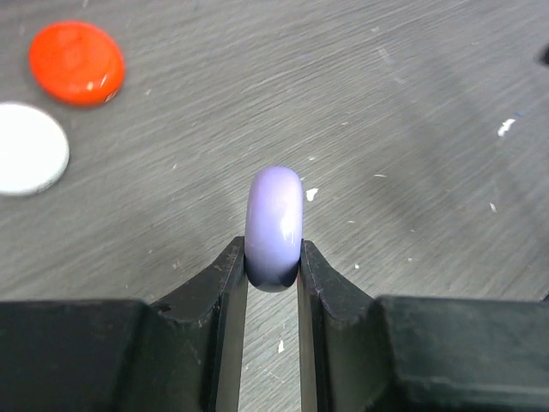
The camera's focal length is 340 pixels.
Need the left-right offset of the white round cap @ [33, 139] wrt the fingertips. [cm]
About 12.6cm to the left, I think.
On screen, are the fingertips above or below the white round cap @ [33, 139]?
The fingertips appear below the white round cap @ [33, 139] in the image.
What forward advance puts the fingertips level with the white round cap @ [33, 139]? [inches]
2.2in in the pointing direction.
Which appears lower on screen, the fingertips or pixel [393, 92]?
In the image, the fingertips appear lower than pixel [393, 92].
